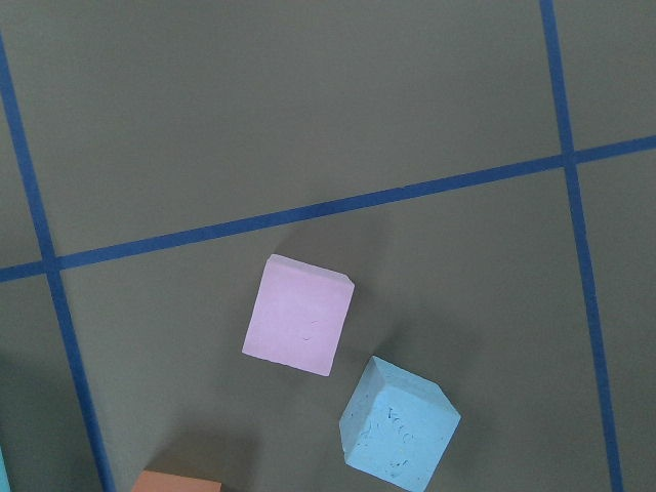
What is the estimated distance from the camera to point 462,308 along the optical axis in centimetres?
37.0

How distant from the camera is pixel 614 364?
0.38m

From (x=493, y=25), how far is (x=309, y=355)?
27.5 centimetres

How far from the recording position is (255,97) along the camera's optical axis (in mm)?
346

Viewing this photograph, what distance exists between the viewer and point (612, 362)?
1.251 ft

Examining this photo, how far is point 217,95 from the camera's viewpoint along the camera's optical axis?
344 millimetres

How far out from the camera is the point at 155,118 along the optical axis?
343 millimetres

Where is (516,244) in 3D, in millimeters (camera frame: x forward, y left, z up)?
(368, -145, 3)

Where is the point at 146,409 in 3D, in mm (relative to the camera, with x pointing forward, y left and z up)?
(361, 138, -123)

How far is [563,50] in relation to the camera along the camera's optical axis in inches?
14.10

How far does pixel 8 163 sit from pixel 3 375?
0.16 m

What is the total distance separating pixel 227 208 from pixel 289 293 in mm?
91

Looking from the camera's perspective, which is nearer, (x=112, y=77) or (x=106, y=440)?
(x=112, y=77)

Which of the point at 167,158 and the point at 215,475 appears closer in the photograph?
the point at 167,158

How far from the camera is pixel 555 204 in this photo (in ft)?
1.21

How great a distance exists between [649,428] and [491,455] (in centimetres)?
13.4

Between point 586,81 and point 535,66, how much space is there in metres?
0.04

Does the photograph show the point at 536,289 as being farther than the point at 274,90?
Yes

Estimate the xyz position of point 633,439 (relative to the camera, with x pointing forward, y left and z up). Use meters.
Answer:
(0.388, -0.251, -0.157)

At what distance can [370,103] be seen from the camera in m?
0.35

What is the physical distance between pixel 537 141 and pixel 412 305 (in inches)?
6.18
